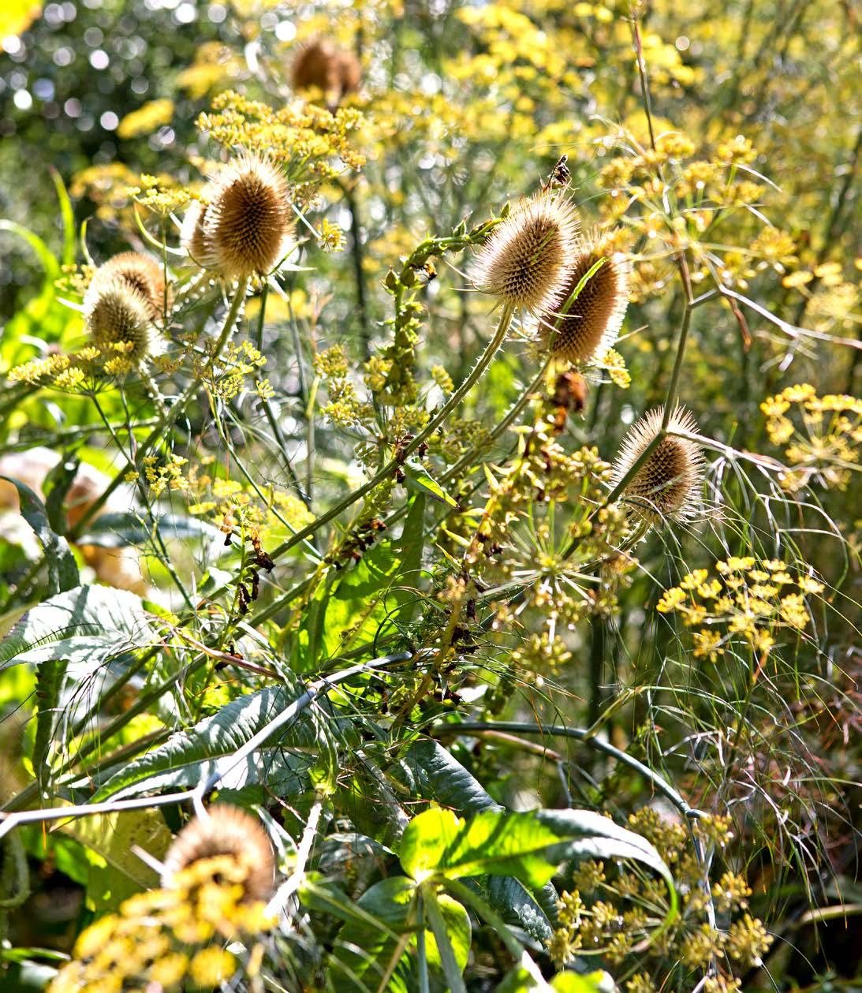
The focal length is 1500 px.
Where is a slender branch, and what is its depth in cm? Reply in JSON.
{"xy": [586, 741], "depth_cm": 79.8}
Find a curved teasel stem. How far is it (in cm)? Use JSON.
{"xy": [414, 440], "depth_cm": 75.5}
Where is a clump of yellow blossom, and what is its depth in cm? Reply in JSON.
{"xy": [742, 604], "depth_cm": 76.7}
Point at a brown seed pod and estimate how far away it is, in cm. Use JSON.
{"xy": [589, 307], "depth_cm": 80.3}
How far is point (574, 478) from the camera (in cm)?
68.9
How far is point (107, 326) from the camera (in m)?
0.886
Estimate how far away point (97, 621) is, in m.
0.814
